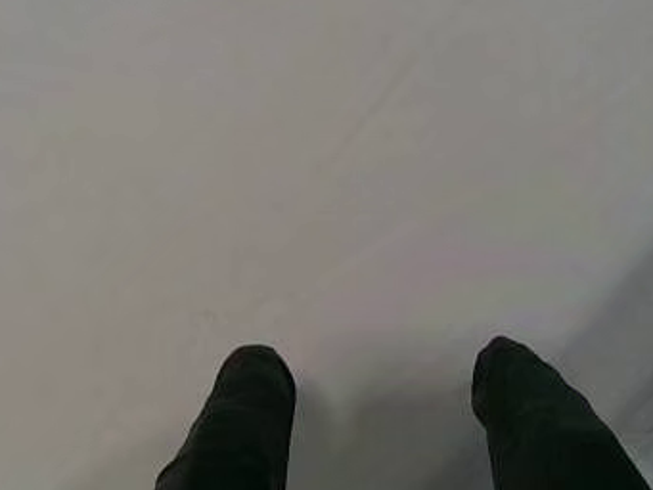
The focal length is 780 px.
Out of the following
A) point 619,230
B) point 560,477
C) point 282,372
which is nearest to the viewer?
point 560,477

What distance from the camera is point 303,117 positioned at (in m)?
0.181

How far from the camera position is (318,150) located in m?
0.178

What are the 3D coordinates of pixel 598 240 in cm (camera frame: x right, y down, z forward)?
(5.8, -0.1, 16.6)

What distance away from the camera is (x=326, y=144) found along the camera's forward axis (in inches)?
7.01

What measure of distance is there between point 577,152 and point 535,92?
0.68 inches

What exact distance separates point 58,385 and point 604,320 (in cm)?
11.5

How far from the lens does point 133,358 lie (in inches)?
6.45

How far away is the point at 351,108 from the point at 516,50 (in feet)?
0.134

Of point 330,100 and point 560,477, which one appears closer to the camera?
point 560,477

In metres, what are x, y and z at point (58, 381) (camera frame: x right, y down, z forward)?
(-0.057, 0.029, 0.164)

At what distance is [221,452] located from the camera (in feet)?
0.250

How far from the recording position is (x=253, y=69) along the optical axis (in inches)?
7.40

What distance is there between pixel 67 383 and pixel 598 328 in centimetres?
11.1

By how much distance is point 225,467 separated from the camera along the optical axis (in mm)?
74

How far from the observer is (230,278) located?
0.168 meters

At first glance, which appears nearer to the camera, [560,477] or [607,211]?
[560,477]

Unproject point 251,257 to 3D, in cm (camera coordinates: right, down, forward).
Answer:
(-1.6, 0.3, 16.9)

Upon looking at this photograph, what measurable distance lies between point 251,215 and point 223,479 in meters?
0.105

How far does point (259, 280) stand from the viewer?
167 millimetres

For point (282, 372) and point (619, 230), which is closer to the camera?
point (282, 372)

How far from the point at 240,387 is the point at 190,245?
3.30 inches

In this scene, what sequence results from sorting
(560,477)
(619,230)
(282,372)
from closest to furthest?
1. (560,477)
2. (282,372)
3. (619,230)
